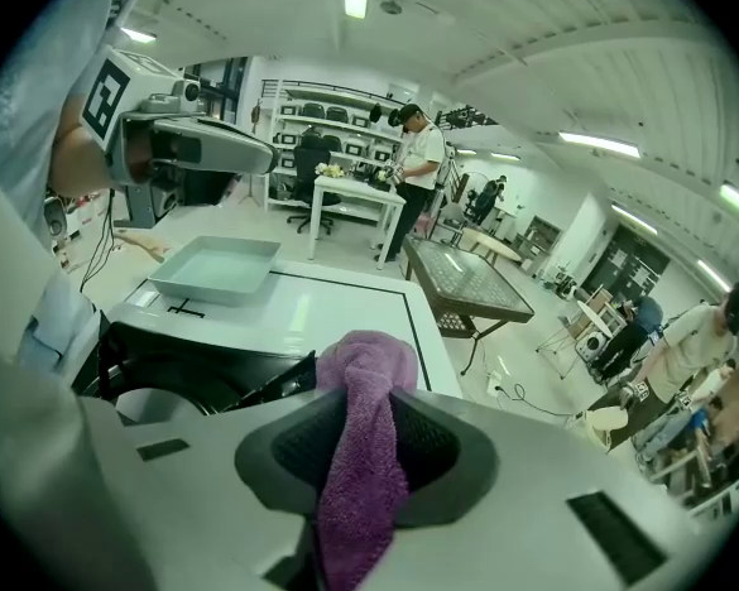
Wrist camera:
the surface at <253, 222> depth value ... 2.3 meters.
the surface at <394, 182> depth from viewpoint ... 1.7 meters.
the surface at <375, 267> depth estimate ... 2.1 meters.
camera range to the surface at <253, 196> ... 3.2 meters.
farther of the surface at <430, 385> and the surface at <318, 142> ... The surface at <318, 142>.
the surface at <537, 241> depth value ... 3.6 meters.
